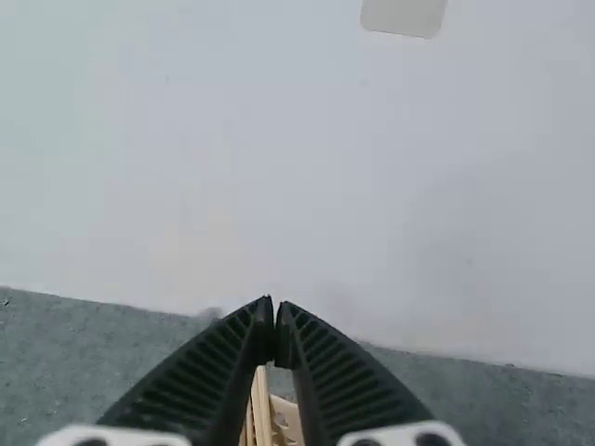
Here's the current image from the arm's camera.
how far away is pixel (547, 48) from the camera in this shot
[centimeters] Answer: 29.7 cm, roughly.
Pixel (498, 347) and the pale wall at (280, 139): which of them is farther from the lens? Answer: That would be pixel (498, 347).
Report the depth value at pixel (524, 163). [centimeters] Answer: Looks like 34.8 cm.
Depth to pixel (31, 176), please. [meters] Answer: 0.444 m.
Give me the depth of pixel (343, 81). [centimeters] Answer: Around 34.0 cm.
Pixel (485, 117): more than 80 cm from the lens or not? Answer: No.
